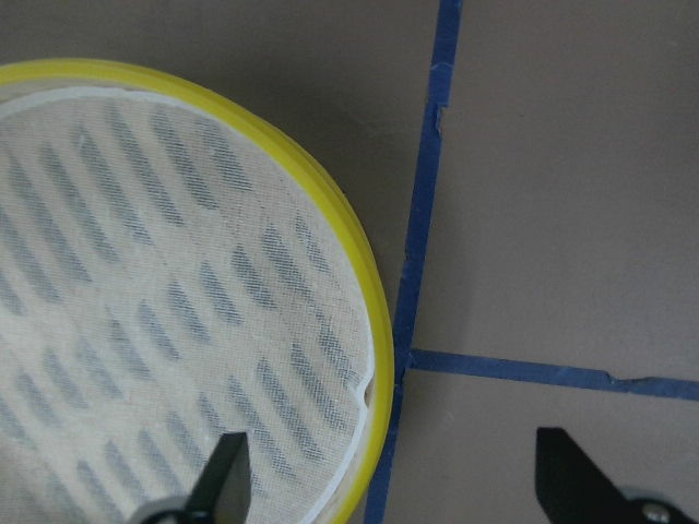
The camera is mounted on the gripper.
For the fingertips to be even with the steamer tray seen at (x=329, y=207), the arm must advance 0.03 metres.
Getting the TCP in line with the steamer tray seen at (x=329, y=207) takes 0.02 metres to the left and 0.07 metres up.
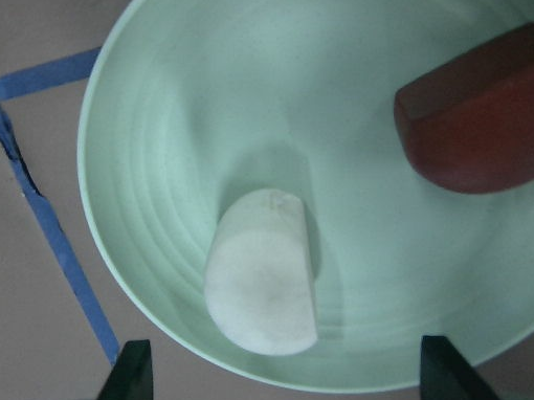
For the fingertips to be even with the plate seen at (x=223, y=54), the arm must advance 0.03 metres.
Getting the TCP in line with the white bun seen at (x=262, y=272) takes 0.01 metres to the left and 0.02 metres up.
